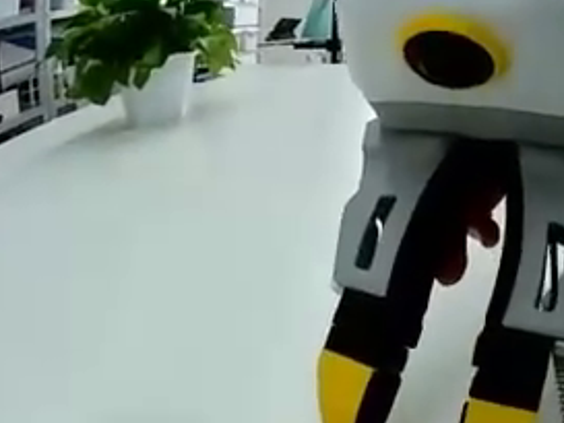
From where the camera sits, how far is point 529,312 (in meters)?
0.106

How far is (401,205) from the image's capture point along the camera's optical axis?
0.470 ft

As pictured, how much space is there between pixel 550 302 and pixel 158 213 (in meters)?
0.352

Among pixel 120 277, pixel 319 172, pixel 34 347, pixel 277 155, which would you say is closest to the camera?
pixel 34 347

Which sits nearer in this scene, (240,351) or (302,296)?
(240,351)

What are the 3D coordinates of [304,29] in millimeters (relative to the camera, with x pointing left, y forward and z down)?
(-58, 2043, -902)

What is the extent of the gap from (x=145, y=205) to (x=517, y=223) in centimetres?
36.5

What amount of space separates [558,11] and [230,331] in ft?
0.694

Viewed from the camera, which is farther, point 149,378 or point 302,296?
point 302,296

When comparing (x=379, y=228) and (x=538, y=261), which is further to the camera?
(x=379, y=228)

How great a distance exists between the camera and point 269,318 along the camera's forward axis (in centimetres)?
24.1

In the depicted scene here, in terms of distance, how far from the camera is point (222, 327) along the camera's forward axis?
0.237 m

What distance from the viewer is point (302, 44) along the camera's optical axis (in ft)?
6.664

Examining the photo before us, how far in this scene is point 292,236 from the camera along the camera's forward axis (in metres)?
0.332

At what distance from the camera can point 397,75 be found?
115mm

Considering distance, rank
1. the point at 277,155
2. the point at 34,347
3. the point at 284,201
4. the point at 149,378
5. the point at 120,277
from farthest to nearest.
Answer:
the point at 277,155, the point at 284,201, the point at 120,277, the point at 34,347, the point at 149,378

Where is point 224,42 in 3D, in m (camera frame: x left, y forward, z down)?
(0.120, 0.760, -0.311)

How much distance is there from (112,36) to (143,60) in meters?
0.081

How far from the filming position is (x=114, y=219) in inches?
15.72

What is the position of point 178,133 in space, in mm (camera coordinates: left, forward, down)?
(174, 711, -134)

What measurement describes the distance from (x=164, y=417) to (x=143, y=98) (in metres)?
0.709

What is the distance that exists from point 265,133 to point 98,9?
0.453 m

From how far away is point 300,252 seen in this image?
1.006 feet
